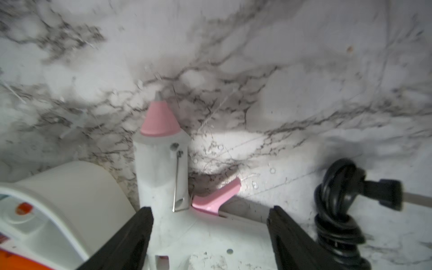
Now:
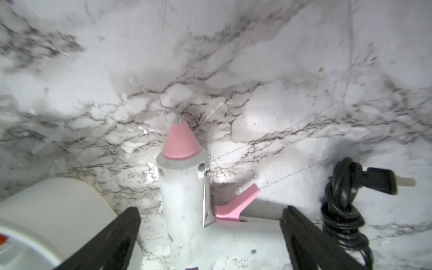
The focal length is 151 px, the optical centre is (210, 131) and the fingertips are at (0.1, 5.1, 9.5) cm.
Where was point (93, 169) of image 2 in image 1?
[110, 156]
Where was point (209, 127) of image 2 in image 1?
[222, 115]
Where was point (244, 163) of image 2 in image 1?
[260, 156]
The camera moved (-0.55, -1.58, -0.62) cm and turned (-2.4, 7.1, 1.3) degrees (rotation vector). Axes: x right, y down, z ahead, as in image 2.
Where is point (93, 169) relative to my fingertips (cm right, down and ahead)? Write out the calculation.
In image 1: (110, 156)
Lens distortion: small
Without the rotation = (110, 156) rotated by (2.4, -7.1, -1.3) degrees = (82, 154)
Shift in y = 154 − 169 = -15 px
Pixels from centre = 154 − 131 = 23 px
Depth = (focal length × move down − pixels from centre × move ahead) ÷ shift = (151 × (-1.58) − 23 × (-0.62)) ÷ (-15) = (-238.58 − (-14.26)) ÷ (-15) = -224.32 ÷ (-15) = 15.0 cm
Right of the camera ≈ -11.7 cm
Down from the camera ≈ 3.6 cm
Offset = (right, down, depth) − fingertips = (-11.7, 3.6, 15.0) − (0.1, 5.1, 9.5) = (-11.8, -1.5, 5.5) cm
Would the fingertips close on that exact spot? no
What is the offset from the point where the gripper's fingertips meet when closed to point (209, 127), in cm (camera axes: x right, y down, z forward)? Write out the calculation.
In image 1: (222, 115)
Lens distortion: small
Without the rotation = (222, 115) rotated by (2.4, -7.1, -1.3) degrees = (203, 109)
Shift in y = 109 − 127 = -18 px
Pixels from centre = 109 − 131 = -22 px
Depth = (focal length × move down − pixels from centre × move ahead) ÷ shift = (151 × (-1.58) − (-22) × (-0.62)) ÷ (-18) = (-238.58 − 13.64) ÷ (-18) = -252.22 ÷ (-18) = 14.0 cm
Right of the camera = (x − centre x) × depth ÷ focal length = (209 − 210) × 14.0 ÷ 151 = -0.1 cm
Down from the camera = (y − centre y) × depth ÷ focal length = (127 − 131) × 14.0 ÷ 151 = -0.4 cm
Offset = (right, down, depth) − fingertips = (-0.1, -0.4, 14.0) − (0.1, 5.1, 9.5) = (-0.2, -5.5, 4.5) cm
Would the fingertips close on that exact spot? no
